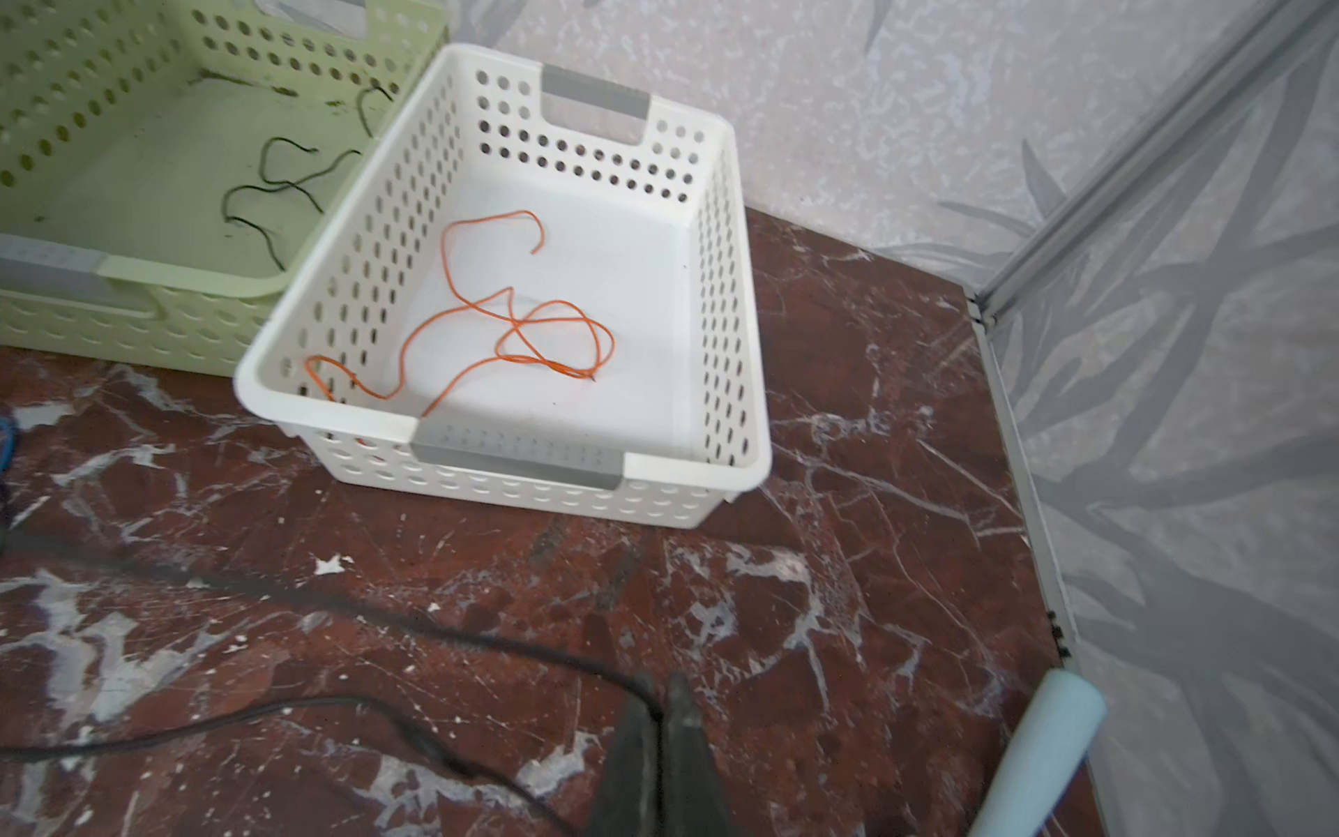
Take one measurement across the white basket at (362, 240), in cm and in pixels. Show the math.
True size ≈ 21.3 cm
Edge pixels: (309, 249), (756, 316)
Size in pixels = √((756 - 309)² + (316 - 249)²) = 452 px
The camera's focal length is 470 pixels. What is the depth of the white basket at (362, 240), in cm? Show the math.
Depth = focal length · true size / size in pixels = 470 · 21.3 / 452 = 22.1 cm
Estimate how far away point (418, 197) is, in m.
0.295
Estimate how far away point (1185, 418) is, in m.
0.327
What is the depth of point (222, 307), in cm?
20.8
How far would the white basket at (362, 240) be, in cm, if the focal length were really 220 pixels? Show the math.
Depth = focal length · true size / size in pixels = 220 · 21.3 / 452 = 10.4 cm
